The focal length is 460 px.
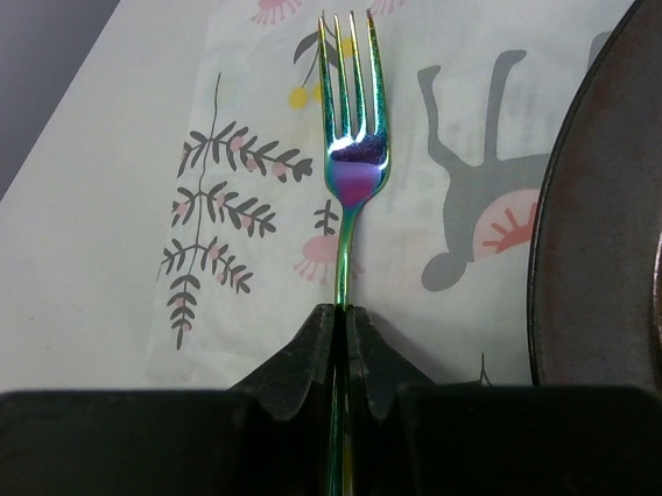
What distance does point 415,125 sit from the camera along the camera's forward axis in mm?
149

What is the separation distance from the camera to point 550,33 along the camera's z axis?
13.1 centimetres

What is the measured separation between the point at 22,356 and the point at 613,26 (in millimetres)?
305

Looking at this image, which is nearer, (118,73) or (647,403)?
(647,403)

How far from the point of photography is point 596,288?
95 mm

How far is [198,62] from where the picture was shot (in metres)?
0.214

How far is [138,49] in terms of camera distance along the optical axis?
0.796ft

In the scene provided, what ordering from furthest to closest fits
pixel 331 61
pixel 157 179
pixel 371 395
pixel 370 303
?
1. pixel 157 179
2. pixel 331 61
3. pixel 370 303
4. pixel 371 395

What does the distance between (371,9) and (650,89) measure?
0.103m

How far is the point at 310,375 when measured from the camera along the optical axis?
9.3 centimetres

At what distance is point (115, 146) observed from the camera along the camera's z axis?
0.784 ft

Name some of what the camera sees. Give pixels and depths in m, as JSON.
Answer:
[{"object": "plate", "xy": [589, 207], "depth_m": 0.098}, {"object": "printed placemat", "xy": [239, 124], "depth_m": 0.193}, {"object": "rainbow fork", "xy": [352, 167], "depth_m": 0.153}]

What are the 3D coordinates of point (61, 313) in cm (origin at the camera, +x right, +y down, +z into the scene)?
(-14.1, 3.5, 24.1)

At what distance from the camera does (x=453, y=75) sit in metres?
0.145

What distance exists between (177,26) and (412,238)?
169 millimetres

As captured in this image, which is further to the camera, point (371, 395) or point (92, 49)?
point (92, 49)

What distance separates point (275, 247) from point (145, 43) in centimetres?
14.8

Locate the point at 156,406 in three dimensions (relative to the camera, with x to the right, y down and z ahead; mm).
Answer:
(-13, 12, 34)
